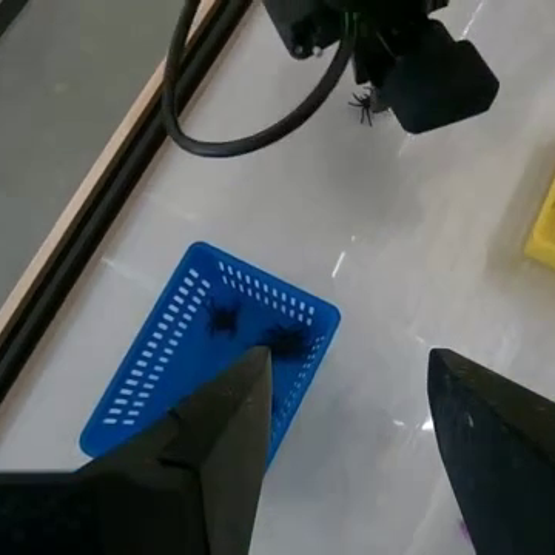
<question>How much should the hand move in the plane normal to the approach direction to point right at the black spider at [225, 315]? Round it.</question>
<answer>Left 7 cm; down 10 cm.</answer>
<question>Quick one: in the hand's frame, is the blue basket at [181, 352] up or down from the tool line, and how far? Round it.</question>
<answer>Down 12 cm.</answer>
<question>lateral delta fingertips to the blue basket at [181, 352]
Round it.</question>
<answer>Left 10 cm.</answer>
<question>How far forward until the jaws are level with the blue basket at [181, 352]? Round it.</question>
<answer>23 cm.</answer>
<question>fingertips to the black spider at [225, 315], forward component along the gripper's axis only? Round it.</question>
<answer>25 cm.</answer>
